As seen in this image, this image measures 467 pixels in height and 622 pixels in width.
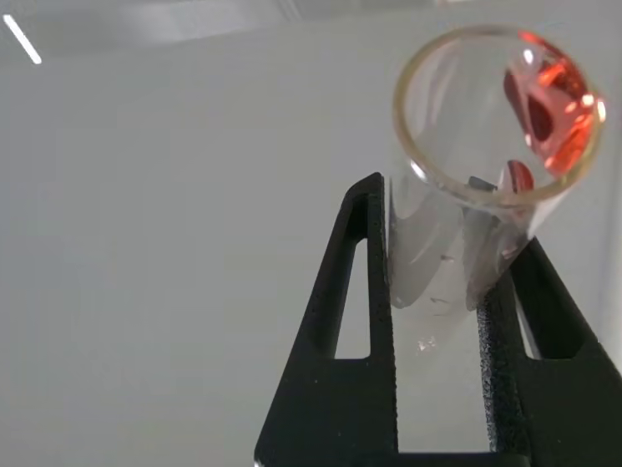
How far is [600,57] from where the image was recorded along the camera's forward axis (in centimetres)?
36.7

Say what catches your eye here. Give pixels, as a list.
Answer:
- clear glass test tube [472,164]

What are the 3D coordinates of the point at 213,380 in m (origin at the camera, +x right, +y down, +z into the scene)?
(-0.083, 0.127, 0.487)

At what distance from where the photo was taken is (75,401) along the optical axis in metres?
0.490

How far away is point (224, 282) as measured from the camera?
0.443 meters

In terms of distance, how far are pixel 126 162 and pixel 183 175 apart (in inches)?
1.55

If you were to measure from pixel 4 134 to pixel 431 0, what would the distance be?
0.990ft

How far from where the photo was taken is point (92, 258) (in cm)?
43.0

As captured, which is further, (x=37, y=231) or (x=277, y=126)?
(x=37, y=231)

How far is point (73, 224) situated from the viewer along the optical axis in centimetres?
41.7

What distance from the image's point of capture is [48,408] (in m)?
0.492

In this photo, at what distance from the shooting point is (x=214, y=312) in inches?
17.94

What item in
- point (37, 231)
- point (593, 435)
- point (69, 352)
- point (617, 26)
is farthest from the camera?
point (69, 352)

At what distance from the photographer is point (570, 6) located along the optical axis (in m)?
0.351

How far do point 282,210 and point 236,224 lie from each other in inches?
1.43

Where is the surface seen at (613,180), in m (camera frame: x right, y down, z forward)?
(0.248, -0.044, 0.412)

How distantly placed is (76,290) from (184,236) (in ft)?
0.313

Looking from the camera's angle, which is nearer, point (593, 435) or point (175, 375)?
point (593, 435)
